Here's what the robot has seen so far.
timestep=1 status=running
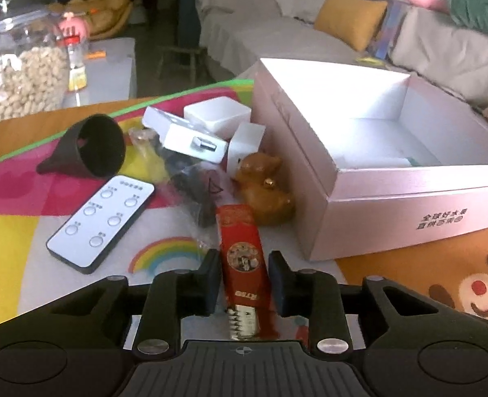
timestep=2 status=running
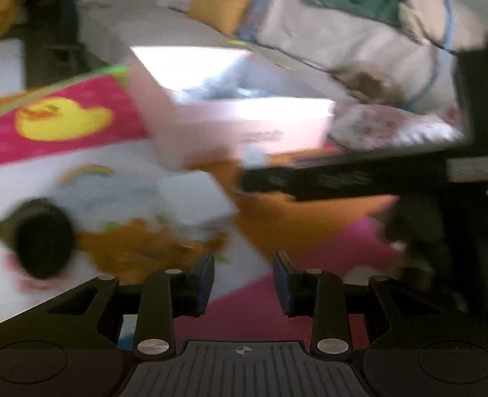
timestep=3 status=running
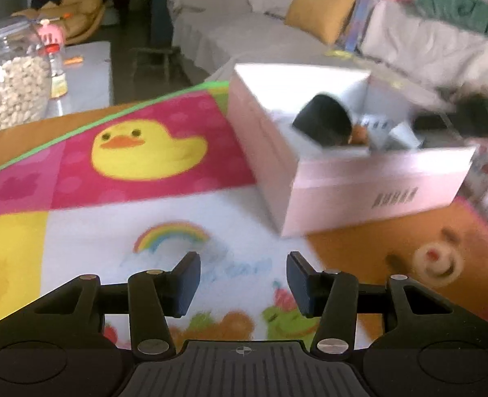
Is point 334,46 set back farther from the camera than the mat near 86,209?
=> Yes.
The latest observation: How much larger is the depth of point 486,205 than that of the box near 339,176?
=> About 14.0 cm.
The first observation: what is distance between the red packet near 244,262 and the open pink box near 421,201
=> About 11.0 cm.
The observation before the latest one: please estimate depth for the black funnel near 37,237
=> About 15.5 cm.
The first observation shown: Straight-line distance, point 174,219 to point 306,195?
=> About 8.6 cm.
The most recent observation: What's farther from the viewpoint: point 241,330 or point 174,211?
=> Point 174,211.
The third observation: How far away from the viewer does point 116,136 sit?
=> About 30.8 cm.
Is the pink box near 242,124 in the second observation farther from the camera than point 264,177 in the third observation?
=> Yes.
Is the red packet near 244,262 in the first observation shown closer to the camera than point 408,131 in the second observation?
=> Yes.
